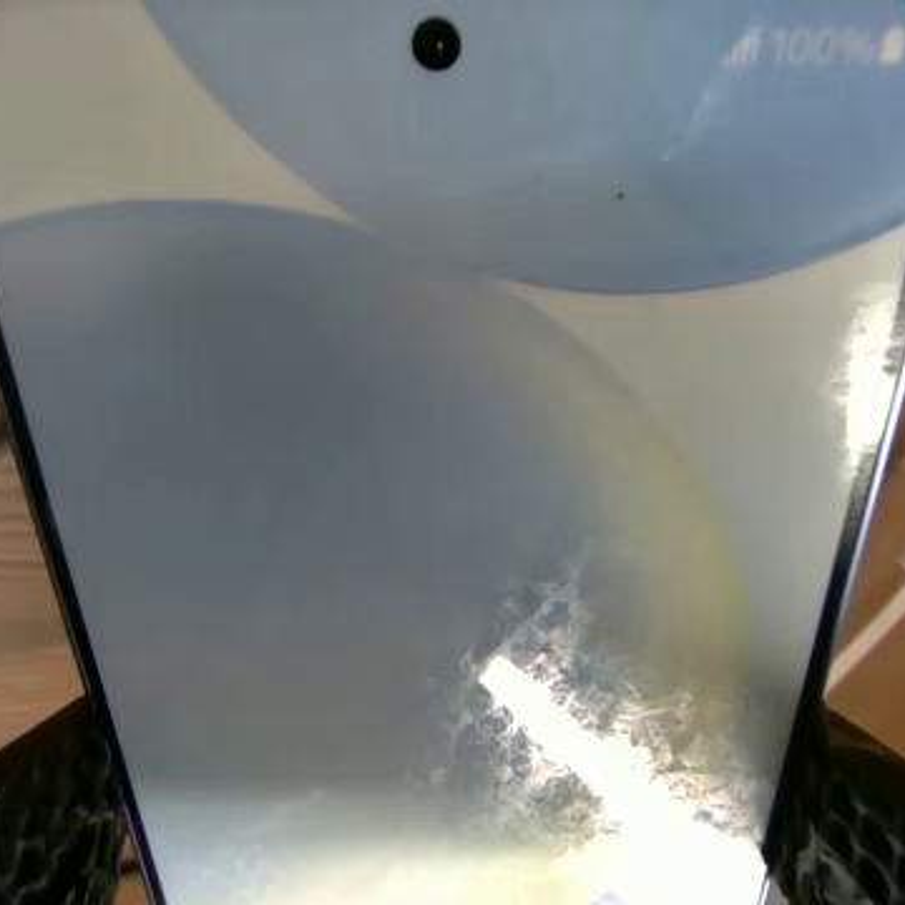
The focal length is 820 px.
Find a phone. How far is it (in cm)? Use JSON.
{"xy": [453, 272], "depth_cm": 6.3}
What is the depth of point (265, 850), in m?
0.092
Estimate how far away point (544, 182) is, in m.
0.060
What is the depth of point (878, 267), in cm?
6.0
